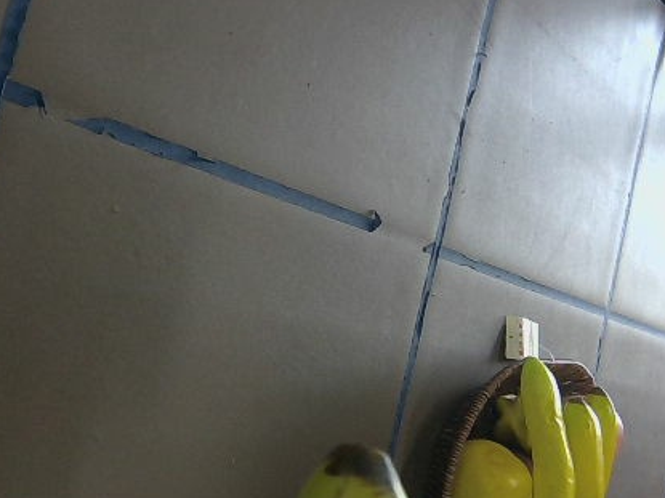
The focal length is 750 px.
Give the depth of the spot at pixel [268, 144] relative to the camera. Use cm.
47.5
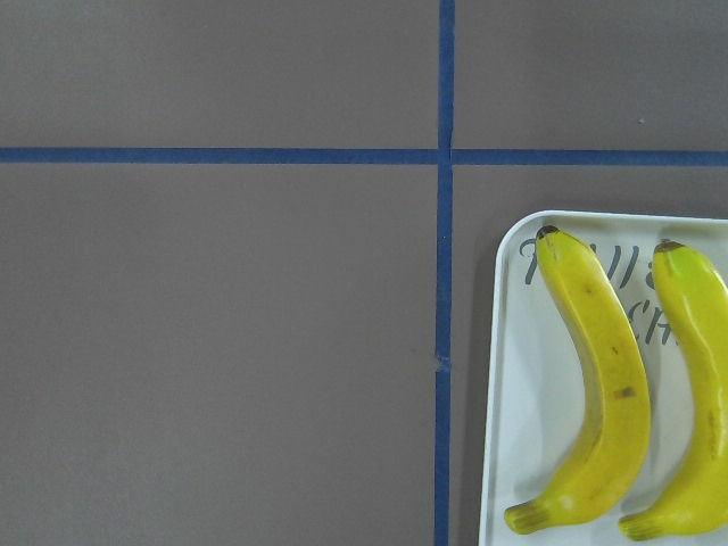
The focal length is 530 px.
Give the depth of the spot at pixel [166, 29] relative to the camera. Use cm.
34.0
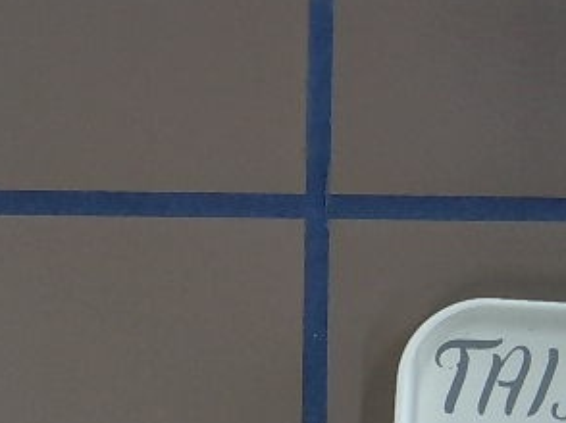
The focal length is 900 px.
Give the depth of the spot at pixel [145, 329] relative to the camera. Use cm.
35.6
